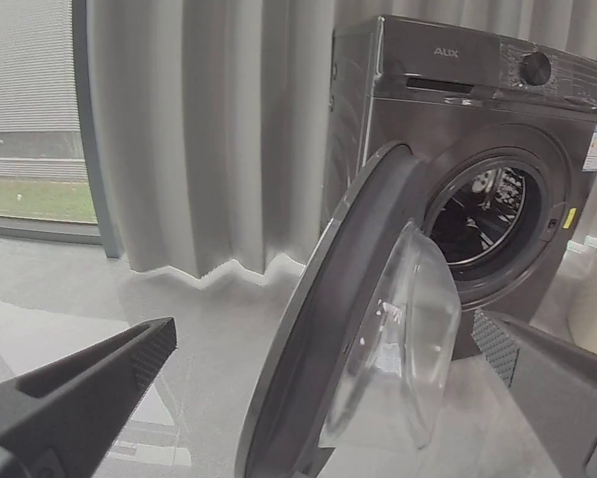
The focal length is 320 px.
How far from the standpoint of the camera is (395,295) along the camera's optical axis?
0.285 meters

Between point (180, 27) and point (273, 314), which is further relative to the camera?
point (273, 314)

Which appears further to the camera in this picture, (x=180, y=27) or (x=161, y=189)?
(x=161, y=189)

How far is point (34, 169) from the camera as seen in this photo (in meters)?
1.128

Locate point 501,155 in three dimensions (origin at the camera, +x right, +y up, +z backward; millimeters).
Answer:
(379, 140, -509)

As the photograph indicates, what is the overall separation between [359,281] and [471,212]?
2.740ft

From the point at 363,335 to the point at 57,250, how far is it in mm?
1396

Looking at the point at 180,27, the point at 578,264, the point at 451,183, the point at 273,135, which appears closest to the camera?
the point at 451,183

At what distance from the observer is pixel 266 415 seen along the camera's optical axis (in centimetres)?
20.3

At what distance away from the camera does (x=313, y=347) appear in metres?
0.209

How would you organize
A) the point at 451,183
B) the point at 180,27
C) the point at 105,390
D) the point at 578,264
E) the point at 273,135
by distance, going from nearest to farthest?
the point at 105,390 < the point at 451,183 < the point at 180,27 < the point at 273,135 < the point at 578,264

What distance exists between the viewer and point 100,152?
88.5 cm

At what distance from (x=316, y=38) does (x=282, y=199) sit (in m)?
0.522

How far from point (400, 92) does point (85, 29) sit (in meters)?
0.909

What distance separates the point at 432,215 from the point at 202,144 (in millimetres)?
655

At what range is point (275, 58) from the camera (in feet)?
2.501

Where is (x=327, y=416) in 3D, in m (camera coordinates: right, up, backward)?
(0.023, -0.154, -0.266)

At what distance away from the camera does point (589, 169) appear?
0.536 m

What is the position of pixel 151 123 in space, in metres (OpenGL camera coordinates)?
(-0.437, 0.320, -0.842)

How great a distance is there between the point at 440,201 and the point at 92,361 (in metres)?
0.577

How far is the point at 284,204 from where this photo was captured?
1.072 m

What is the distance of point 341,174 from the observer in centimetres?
67.0
